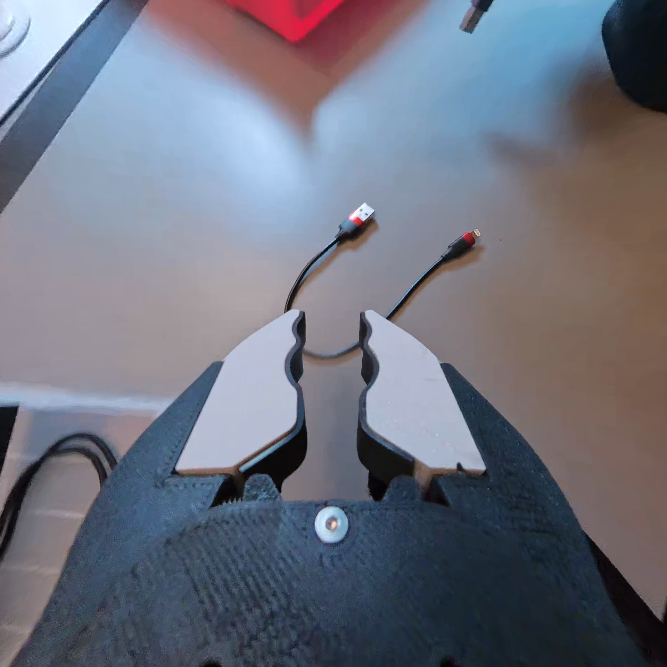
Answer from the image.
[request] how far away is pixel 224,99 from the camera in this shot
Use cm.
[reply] 25.4 cm.
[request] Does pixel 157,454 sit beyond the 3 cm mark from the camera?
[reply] Yes.
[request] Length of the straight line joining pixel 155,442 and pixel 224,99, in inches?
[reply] 12.1 in.
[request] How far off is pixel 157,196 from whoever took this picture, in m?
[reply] 0.240 m.
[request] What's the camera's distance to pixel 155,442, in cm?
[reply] 6.8 cm.
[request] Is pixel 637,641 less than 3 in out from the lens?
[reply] No.
